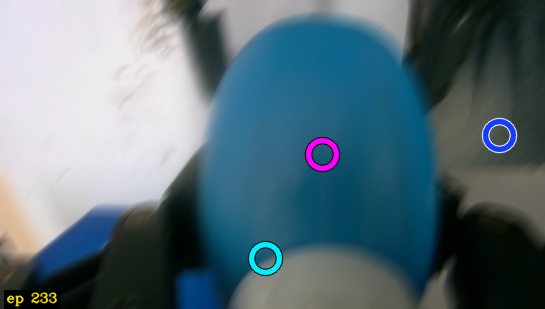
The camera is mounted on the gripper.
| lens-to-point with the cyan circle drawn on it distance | 6.6 centimetres. |
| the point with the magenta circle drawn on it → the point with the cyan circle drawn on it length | 2.8 centimetres. |
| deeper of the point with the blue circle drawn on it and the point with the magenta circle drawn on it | The point with the blue circle drawn on it. |
